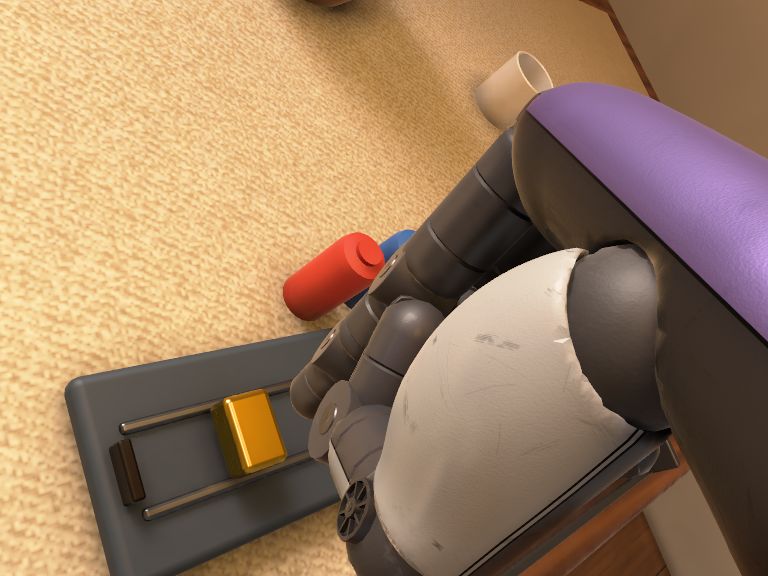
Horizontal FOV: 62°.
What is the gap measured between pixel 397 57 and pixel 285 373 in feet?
1.606

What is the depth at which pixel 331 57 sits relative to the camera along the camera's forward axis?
715 mm

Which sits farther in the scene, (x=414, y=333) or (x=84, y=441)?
(x=84, y=441)

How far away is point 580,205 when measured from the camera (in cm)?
15.1

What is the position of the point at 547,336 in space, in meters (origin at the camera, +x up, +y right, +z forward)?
(-0.010, 0.032, 0.126)

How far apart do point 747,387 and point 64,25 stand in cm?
55.8

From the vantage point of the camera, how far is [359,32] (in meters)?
0.771

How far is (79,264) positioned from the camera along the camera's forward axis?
0.436 meters

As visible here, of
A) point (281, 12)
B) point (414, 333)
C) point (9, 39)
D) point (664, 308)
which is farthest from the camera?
point (281, 12)

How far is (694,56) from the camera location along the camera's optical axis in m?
1.848

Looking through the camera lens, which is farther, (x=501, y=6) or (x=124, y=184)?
(x=501, y=6)

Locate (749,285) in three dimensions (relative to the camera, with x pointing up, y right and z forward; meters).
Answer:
(0.000, 0.057, 0.100)

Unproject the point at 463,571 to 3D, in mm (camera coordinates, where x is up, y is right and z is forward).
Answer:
(-67, 19, 151)

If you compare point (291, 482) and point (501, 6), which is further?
point (501, 6)

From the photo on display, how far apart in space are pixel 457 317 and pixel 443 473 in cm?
3.5

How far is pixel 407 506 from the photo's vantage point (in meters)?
0.151

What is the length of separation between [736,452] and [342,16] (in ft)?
2.489

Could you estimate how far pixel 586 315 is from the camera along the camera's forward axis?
0.125 metres

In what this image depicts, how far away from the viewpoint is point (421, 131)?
2.530ft

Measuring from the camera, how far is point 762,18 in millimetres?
1721

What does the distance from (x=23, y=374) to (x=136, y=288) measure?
96mm

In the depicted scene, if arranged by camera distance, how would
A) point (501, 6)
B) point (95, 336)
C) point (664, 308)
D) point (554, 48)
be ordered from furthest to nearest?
point (554, 48)
point (501, 6)
point (95, 336)
point (664, 308)

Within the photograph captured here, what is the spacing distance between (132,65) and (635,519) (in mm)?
2046
